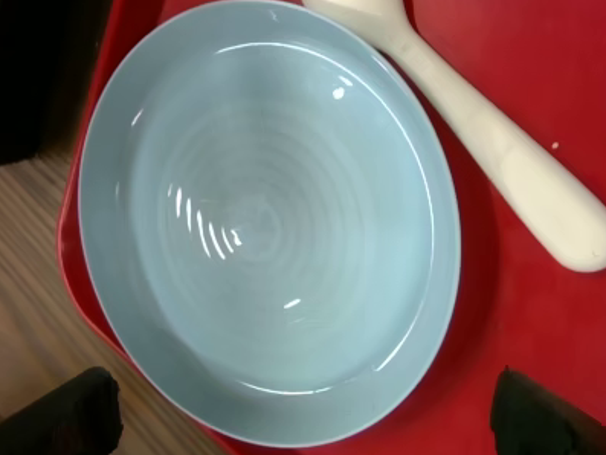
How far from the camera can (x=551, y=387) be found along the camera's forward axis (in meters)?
0.178

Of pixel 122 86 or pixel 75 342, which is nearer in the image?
pixel 122 86

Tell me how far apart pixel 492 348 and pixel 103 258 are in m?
0.187

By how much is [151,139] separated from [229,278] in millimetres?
79

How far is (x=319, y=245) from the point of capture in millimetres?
210

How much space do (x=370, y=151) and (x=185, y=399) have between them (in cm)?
14.5

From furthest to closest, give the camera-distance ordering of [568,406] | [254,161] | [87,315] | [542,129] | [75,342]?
[75,342], [87,315], [254,161], [542,129], [568,406]

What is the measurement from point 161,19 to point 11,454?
0.212 m

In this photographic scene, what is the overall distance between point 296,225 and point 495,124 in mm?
89

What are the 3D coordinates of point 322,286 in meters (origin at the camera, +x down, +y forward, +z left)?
(0.025, 0.212, -0.008)

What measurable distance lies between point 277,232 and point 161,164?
0.235 ft

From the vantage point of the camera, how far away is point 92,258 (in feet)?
0.820

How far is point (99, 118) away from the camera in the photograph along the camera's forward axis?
0.759ft

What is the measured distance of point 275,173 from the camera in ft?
0.702

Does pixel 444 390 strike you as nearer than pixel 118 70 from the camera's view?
Yes

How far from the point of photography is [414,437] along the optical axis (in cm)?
20.6

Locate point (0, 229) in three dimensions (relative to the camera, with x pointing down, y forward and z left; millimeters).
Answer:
(1, 322, 198)

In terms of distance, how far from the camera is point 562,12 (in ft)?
0.513

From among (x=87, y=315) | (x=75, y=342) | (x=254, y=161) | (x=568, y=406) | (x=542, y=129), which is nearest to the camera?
(x=568, y=406)

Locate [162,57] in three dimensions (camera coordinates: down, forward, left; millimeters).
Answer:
(-76, 217, 62)

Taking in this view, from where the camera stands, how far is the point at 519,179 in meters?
0.163

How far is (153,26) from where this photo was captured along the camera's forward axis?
232 mm

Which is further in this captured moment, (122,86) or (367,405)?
(122,86)
